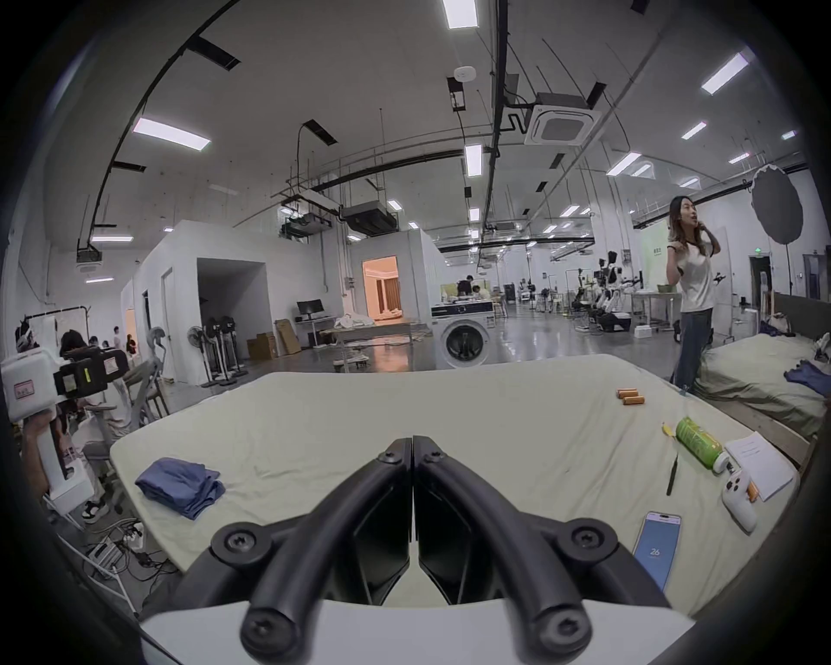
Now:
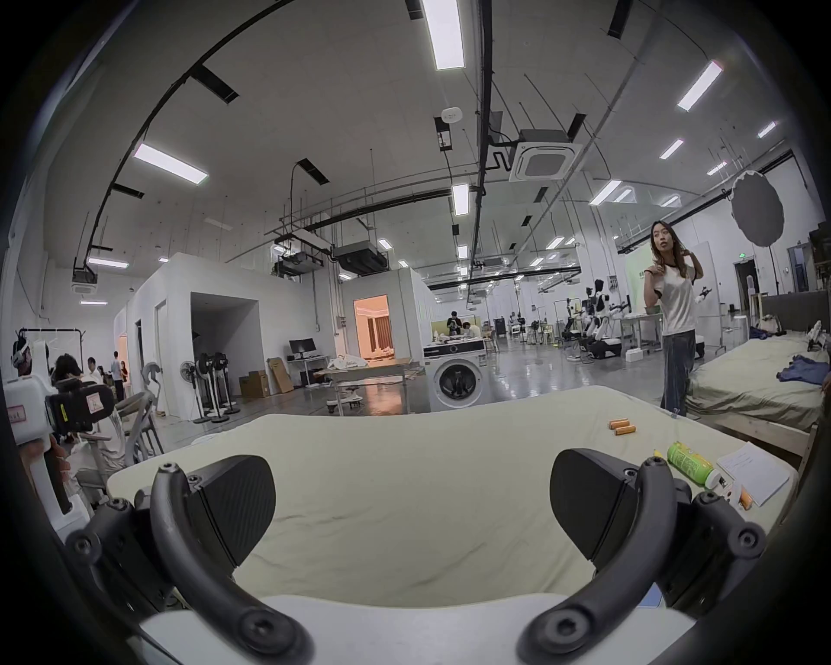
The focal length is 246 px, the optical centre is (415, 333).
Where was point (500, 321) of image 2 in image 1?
[510, 287]
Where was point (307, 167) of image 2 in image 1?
[314, 128]
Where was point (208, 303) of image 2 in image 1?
[215, 268]
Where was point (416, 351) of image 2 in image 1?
[424, 313]
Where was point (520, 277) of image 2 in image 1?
[532, 243]
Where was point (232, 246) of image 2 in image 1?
[238, 210]
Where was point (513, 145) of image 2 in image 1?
[529, 107]
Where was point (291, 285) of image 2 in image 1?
[298, 246]
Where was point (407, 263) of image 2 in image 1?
[417, 224]
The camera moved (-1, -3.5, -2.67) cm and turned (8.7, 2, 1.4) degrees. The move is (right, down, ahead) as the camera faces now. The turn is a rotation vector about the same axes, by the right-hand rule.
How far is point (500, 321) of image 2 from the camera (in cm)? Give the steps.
Match in image 1: (510, 287)
Lens distortion: small
With the camera's turn undone = (510, 287) rotated by (-8.7, -2, -1.4) degrees = (498, 323)
Shift in x = 498 − 500 = -2 px, too small to triangulate
Depth by eye ≈ 833.6 cm
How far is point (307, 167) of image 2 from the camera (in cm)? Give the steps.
Match in image 1: (314, 128)
Lens distortion: too large to triangulate
Depth by eye ≈ 480.2 cm
